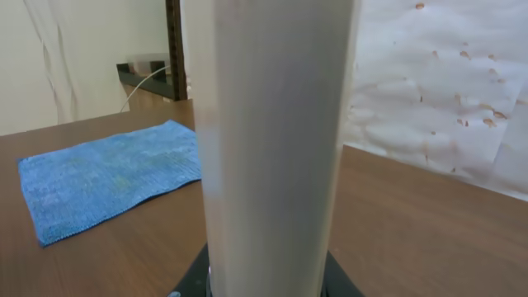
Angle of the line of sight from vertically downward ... 65°
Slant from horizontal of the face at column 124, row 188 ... 0°
